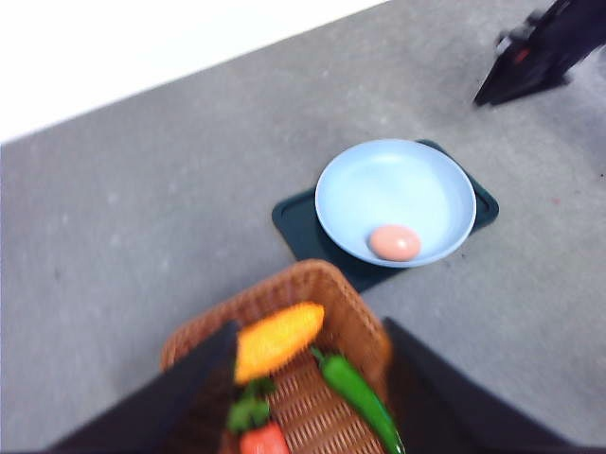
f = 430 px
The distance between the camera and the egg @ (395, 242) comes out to 51 cm.
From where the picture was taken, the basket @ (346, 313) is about 45 cm away.
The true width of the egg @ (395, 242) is 6 cm.
